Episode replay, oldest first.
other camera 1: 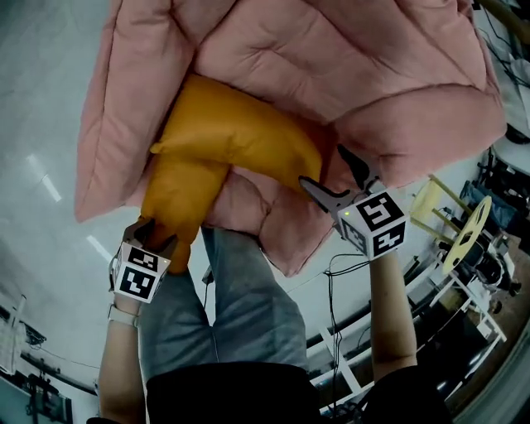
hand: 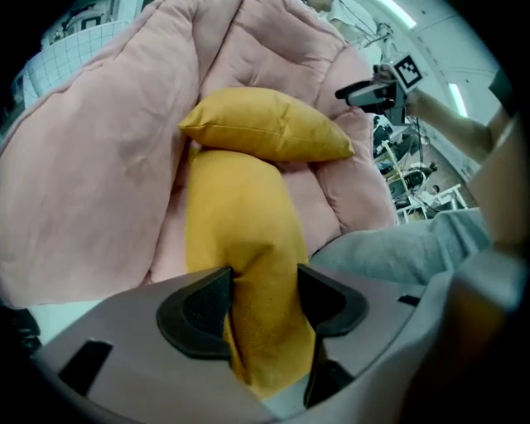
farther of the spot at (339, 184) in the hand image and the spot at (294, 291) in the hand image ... the spot at (339, 184) in the hand image
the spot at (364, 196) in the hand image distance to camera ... 0.25 m
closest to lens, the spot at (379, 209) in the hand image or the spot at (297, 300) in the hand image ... the spot at (297, 300) in the hand image
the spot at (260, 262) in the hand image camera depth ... 0.09 m
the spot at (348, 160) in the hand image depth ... 0.29 m
